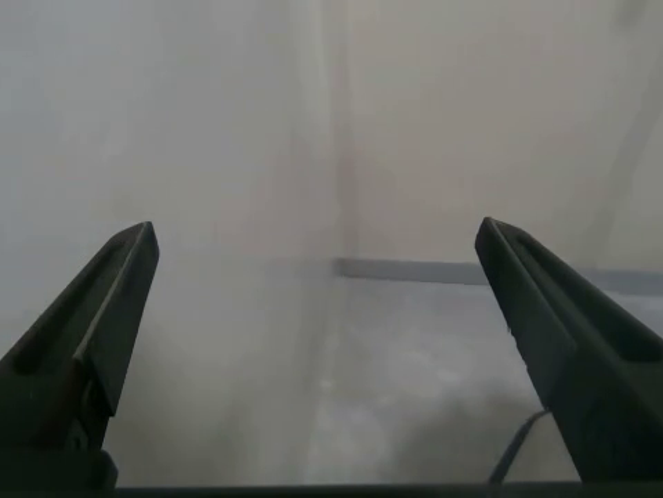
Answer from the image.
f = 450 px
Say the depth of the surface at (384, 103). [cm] roughly 68.7 cm
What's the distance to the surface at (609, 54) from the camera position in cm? roughly 61.3 cm
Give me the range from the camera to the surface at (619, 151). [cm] roughly 70.0 cm
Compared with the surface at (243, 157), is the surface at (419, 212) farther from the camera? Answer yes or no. yes
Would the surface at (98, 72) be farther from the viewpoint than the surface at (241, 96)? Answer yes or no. no
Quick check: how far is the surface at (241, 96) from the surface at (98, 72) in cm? roughly 18.9 cm
